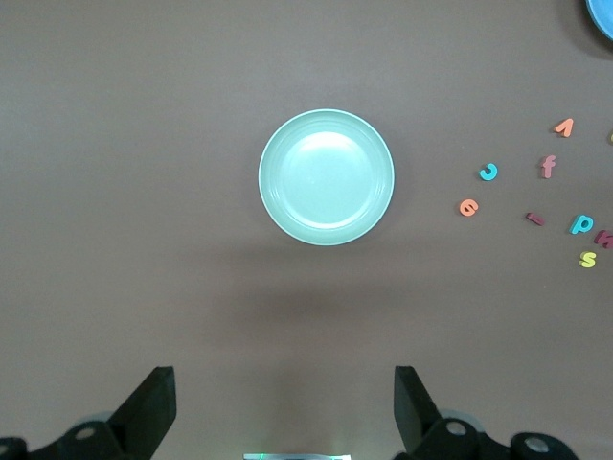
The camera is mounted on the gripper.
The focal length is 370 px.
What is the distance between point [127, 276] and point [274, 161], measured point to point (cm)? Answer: The distance is about 30.9 centimetres.
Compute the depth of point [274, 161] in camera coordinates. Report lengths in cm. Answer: 54.9 centimetres from the camera.
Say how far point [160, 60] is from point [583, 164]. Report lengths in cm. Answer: Close to 64.4 centimetres.
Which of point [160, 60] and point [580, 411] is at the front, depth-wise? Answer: Going with point [160, 60].
